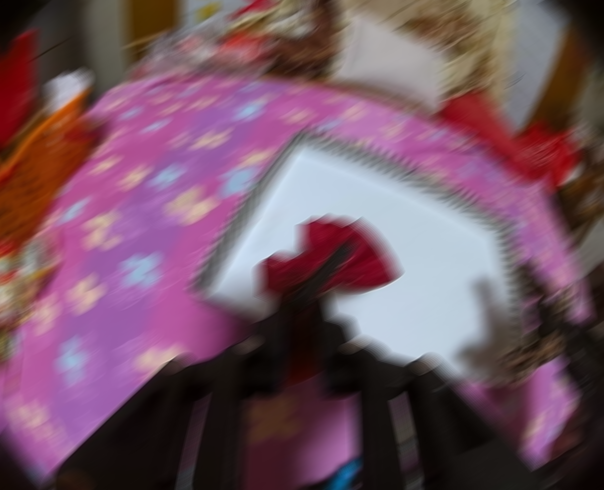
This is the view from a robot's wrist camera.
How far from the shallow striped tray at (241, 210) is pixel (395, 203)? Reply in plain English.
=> The estimated distance from the shallow striped tray at (241, 210) to pixel (395, 203) is 18.2 centimeters.
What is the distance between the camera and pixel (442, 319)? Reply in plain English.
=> Measured from the camera, pixel (442, 319) is 19.2 centimeters away.
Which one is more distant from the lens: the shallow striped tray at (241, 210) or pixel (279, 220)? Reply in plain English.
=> Between the shallow striped tray at (241, 210) and pixel (279, 220), the object deeper in the scene is pixel (279, 220).
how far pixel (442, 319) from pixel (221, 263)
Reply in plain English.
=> The straight-line distance between pixel (442, 319) and pixel (221, 263) is 21.5 centimeters.
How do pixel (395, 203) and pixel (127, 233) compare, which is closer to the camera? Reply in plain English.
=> In this photo, of pixel (395, 203) and pixel (127, 233), the one closer to the camera is pixel (127, 233).
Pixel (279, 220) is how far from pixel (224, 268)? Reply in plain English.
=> Straight-line distance, pixel (224, 268) to pixel (279, 220): 7.3 centimeters.
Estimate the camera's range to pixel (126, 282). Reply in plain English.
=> Seen from the camera, pixel (126, 282) lies at a depth of 17.3 centimeters.
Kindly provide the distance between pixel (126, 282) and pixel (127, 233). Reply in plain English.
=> A string stretched from pixel (126, 282) to pixel (127, 233) would measure 5.7 centimeters.
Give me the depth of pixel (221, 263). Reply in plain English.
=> Along the camera's viewing axis, pixel (221, 263) is 18.8 centimeters out.
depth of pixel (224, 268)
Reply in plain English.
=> As far as I can tell, pixel (224, 268) is 19.2 centimeters from the camera.
